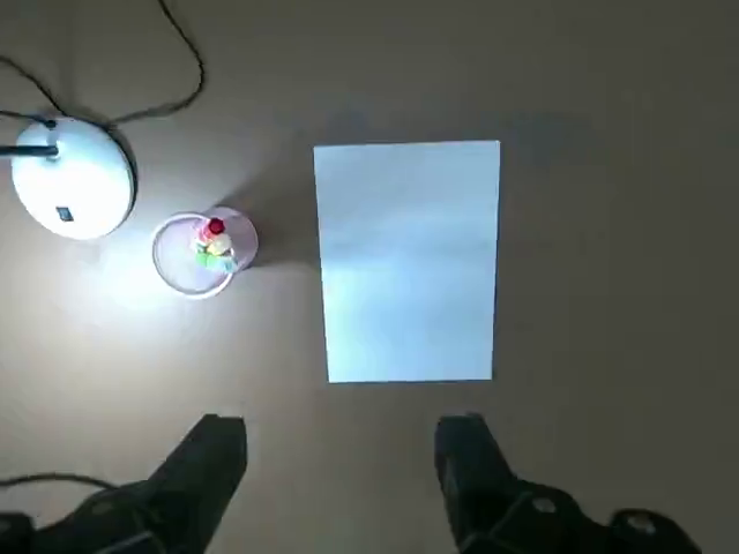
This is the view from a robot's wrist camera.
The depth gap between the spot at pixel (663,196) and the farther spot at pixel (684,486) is 10 centimeters.
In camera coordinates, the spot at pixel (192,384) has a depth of 59 centimeters.
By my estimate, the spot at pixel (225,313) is 56 centimeters from the camera.
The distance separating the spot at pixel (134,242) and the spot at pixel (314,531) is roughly 47 centimeters.
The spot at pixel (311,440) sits 61 centimeters from the camera.
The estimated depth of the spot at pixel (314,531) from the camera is 65 centimeters.
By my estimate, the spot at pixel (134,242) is 54 centimeters from the camera.
